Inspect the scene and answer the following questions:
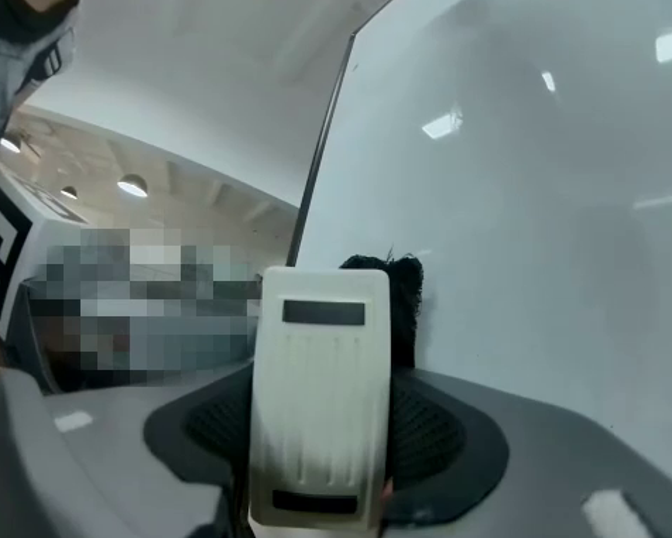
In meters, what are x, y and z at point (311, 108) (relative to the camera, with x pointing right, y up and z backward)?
(-0.272, 1.904, -2.136)

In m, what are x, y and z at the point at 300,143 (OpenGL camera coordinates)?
(-0.416, 1.498, -2.281)

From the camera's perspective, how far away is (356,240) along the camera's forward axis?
0.516 feet

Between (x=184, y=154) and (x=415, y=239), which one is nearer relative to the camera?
(x=415, y=239)

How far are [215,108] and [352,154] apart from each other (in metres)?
2.442

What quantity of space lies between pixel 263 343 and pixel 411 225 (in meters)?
0.101

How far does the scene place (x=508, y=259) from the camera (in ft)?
0.250

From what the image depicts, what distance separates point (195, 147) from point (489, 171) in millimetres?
2505

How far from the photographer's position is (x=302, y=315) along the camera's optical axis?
3.24 inches

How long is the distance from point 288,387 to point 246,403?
0.019 m

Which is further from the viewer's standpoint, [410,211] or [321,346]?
[410,211]

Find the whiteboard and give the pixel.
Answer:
(575, 213)

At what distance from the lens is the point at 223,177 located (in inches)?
80.94

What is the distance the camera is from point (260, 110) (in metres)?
1.895

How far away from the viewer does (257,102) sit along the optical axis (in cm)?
183.7

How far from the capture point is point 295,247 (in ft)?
0.749

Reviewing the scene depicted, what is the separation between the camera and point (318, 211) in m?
0.214

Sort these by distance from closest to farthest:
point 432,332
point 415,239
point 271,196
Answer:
point 432,332, point 415,239, point 271,196

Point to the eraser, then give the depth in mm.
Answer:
(318, 389), 74 mm
